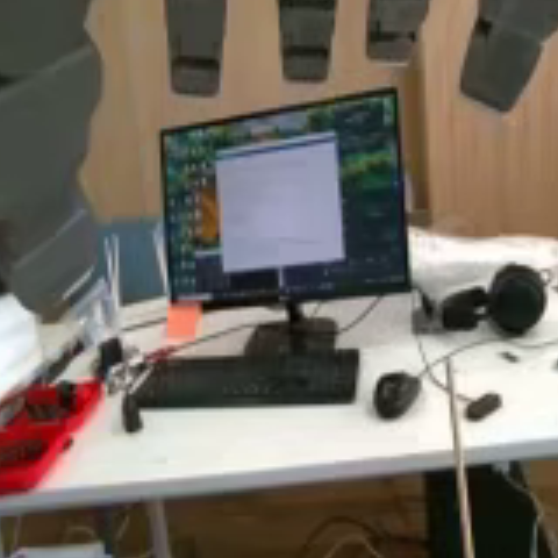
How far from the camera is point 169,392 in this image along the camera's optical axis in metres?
0.946

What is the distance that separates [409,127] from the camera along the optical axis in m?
2.574

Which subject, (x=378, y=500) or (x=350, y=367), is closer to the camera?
(x=350, y=367)

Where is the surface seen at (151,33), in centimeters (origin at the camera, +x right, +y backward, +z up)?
(-71.8, -263.1, 104.6)

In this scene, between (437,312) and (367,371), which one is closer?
(367,371)

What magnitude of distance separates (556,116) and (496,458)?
2.176m

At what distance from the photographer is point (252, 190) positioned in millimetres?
1059

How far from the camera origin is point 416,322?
3.568ft

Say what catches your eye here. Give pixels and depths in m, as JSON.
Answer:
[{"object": "monitor", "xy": [284, 204], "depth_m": 1.044}]

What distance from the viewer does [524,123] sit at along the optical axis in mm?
2378

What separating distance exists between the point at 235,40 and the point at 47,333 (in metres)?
1.634

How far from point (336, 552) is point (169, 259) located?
1.030 metres

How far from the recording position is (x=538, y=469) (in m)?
1.869

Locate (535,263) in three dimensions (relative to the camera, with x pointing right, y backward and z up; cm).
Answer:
(56.9, -105.0, 2.7)

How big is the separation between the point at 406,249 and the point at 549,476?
129.6 cm

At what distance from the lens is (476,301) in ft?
3.389

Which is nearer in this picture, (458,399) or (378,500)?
(458,399)

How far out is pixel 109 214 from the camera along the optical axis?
9.198 feet
